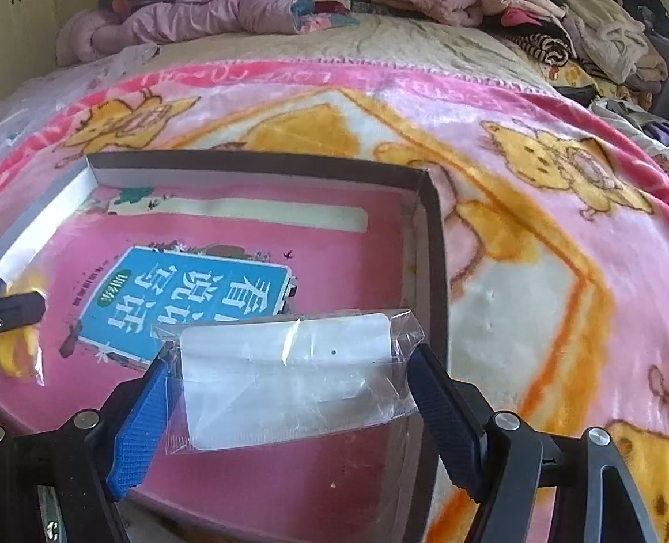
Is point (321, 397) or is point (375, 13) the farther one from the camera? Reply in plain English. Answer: Between point (321, 397) and point (375, 13), the greater distance from the camera belongs to point (375, 13).
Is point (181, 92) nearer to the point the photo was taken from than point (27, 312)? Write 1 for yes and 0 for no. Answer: 0
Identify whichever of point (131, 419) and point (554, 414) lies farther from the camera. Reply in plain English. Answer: Of the pair point (131, 419) and point (554, 414), the one farther out is point (554, 414).
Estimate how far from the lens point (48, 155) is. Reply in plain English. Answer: In camera coordinates, point (48, 155) has a depth of 34.8 cm.
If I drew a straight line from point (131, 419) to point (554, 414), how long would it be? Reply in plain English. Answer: As the crow flies, point (131, 419) to point (554, 414) is 18.4 cm.
